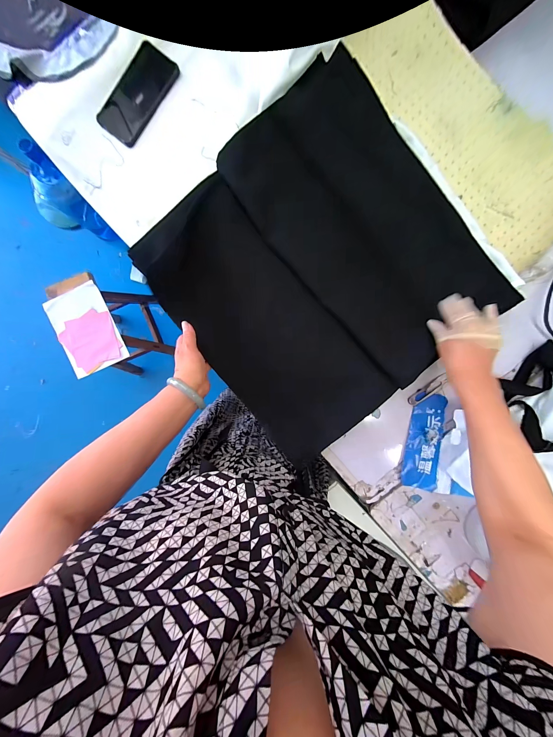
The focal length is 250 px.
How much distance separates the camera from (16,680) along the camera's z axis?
0.111 m

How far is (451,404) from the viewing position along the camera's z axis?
1.584 ft

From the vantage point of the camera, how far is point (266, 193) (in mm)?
419

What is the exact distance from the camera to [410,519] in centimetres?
51.3

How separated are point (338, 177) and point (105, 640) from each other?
0.561 m

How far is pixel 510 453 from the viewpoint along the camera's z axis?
325mm

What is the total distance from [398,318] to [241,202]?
13.71 inches

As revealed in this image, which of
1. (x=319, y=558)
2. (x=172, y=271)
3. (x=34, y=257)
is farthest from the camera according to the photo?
(x=34, y=257)

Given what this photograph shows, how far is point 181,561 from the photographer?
0.600ft

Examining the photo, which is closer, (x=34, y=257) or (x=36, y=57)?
(x=36, y=57)

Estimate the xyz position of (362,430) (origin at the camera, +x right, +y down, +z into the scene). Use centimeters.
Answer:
(18.0, 13.0, 51.8)

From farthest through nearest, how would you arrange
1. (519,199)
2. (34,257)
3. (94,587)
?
(34,257) > (519,199) > (94,587)

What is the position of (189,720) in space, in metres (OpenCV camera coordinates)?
(-0.037, 0.152, 0.107)

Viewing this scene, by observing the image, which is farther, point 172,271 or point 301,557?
point 172,271

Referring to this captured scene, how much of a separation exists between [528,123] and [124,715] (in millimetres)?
854

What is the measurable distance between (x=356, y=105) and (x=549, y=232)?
0.417 meters

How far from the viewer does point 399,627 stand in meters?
0.185

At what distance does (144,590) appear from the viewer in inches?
6.50

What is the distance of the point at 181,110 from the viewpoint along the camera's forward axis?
1.514ft

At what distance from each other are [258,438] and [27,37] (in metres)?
0.874

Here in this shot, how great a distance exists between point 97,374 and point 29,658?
1.946 metres

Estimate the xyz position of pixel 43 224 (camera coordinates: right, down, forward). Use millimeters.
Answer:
(-1173, -723, 1250)

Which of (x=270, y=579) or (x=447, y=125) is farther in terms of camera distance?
(x=447, y=125)
